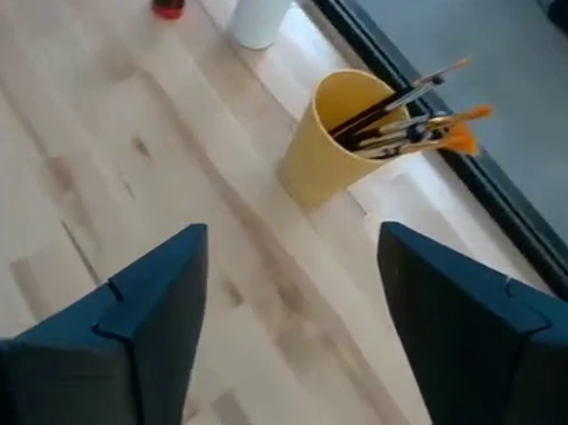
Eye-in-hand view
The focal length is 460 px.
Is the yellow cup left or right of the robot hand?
For the yellow cup, it's right.
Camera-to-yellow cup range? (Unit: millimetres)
It's roughly 351mm from the lens.
